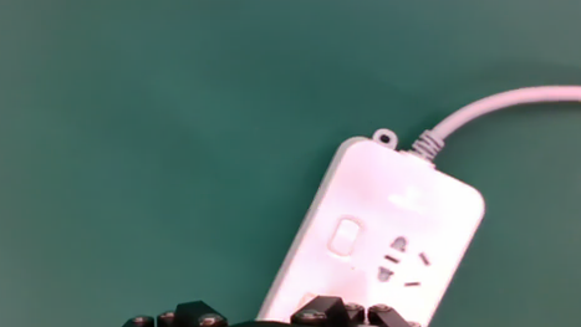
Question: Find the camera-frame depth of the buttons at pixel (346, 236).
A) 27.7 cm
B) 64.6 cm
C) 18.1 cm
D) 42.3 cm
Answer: A

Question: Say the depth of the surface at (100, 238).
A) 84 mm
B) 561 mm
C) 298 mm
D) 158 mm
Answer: C

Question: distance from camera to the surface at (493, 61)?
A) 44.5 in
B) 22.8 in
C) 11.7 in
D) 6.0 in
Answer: C

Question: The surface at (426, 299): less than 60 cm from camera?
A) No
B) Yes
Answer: B

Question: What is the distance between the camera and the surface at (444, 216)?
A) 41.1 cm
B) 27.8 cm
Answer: B

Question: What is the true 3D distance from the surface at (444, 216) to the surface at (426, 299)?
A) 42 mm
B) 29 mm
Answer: A

